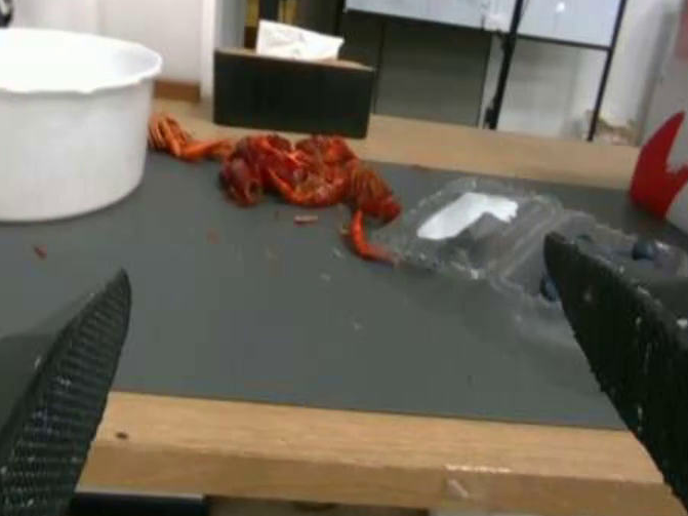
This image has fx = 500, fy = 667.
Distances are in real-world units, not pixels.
Query: Judging from the image, how far is the spot at <587, 90> from the spot at <63, 367>?
Result: 349.1 centimetres
Query: Which lies at the greater depth: the spot at <249, 163> or the spot at <677, 210>?
Result: the spot at <677, 210>
Query: Report the depth value at the spot at <157, 192>.
Result: 46.7 centimetres
Query: please estimate depth for the spot at <135, 434>
Result: 23.9 centimetres
Query: Along the viewing direction, how far away is the spot at <63, 367>?
Result: 8.7 centimetres
Query: I'd like the distance from the camera to the spot at <472, 300>.
Result: 40.0 centimetres
Query: The spot at <587, 90> closer than 500 centimetres to the lens? (Y/N)
Result: Y
